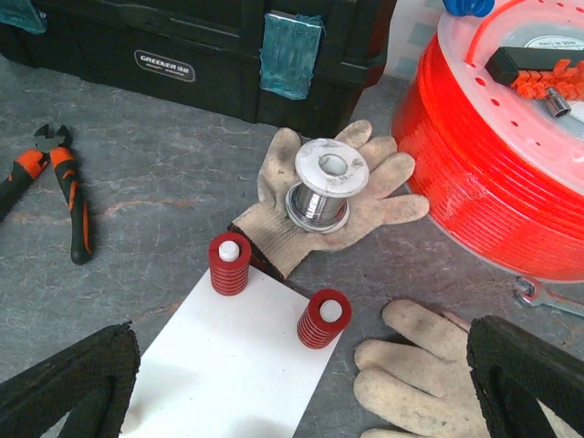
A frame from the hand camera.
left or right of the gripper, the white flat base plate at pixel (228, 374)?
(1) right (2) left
2
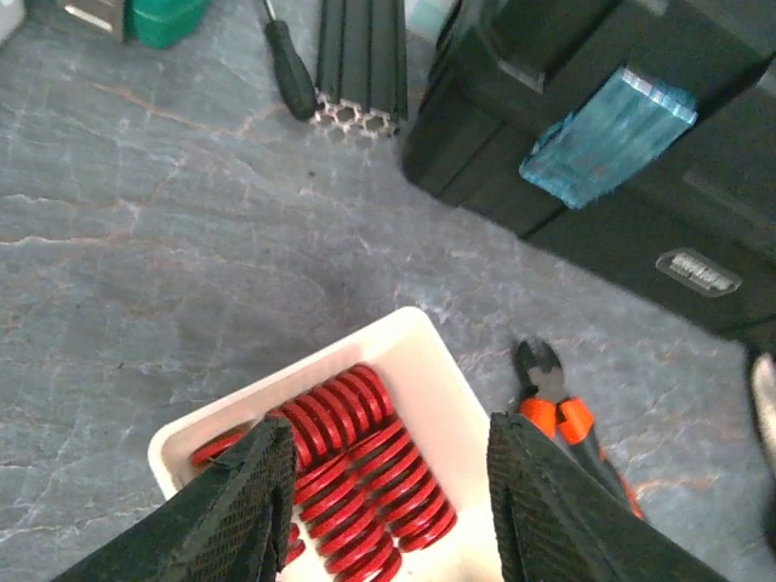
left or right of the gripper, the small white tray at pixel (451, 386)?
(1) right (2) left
1
